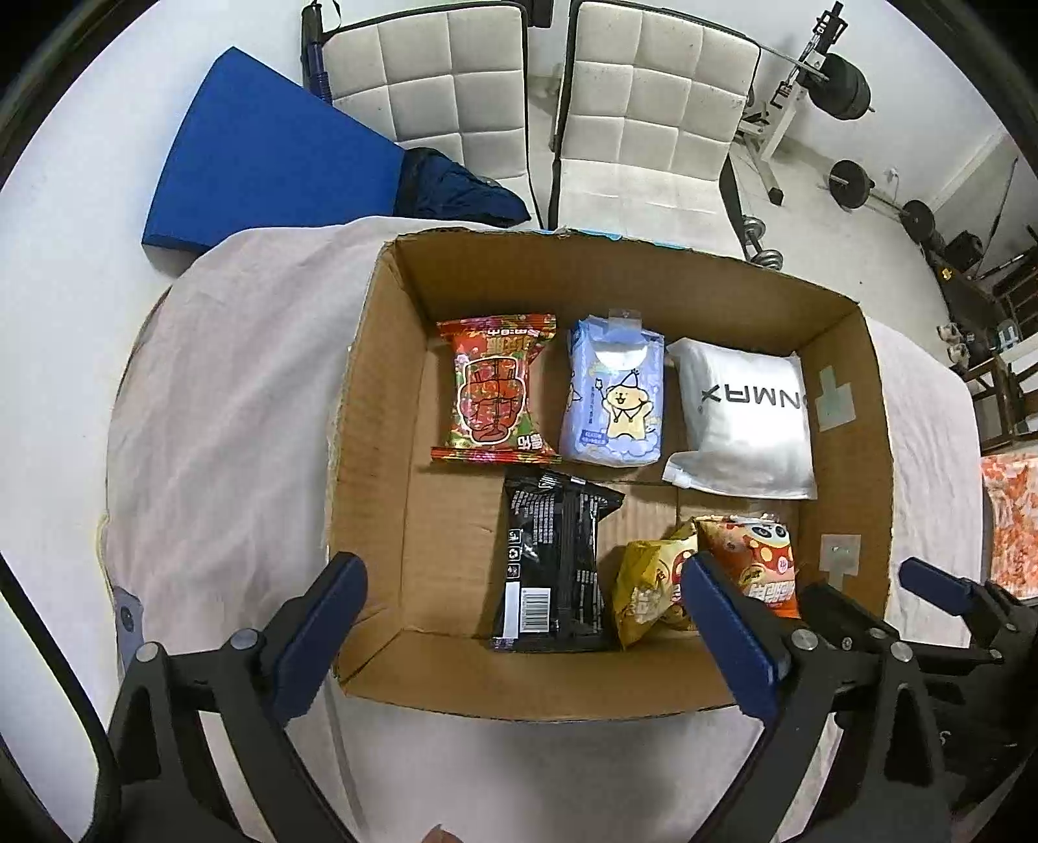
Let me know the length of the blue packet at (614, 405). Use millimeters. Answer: 102
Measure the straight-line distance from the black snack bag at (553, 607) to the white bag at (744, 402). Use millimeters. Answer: 183
